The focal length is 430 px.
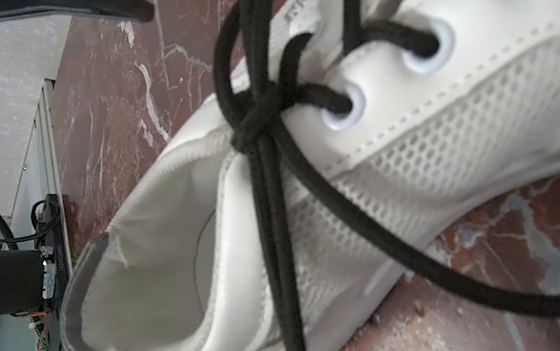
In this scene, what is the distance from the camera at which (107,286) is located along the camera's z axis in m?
0.149

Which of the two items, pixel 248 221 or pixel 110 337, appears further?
pixel 110 337

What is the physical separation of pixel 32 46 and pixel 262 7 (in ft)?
2.231

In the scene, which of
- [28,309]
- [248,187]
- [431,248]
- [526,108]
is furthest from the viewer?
[28,309]

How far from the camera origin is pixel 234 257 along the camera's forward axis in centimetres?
9.2

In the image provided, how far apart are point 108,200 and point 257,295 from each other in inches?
13.14

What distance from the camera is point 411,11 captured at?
80mm

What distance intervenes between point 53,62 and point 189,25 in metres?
0.474

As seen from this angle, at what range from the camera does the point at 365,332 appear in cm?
15.4

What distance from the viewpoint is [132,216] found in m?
0.146

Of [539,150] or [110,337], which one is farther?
[110,337]

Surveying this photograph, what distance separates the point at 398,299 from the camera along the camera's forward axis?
14.4 centimetres

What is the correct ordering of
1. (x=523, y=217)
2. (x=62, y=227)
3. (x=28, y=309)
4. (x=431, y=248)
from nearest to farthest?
(x=523, y=217), (x=431, y=248), (x=28, y=309), (x=62, y=227)

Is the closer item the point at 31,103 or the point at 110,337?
the point at 110,337

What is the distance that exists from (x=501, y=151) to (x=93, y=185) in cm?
42.2

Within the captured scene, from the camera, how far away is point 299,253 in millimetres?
92

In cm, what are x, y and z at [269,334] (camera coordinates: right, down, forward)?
(-0.2, 3.4, 10.0)

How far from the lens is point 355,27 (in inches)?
3.46

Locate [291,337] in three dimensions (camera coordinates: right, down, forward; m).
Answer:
(0.002, 0.030, 0.085)

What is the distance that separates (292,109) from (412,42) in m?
0.027

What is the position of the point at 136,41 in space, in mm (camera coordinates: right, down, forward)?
(-120, -106, 372)

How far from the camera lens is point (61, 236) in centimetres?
50.8

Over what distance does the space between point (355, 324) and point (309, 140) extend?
8.1cm
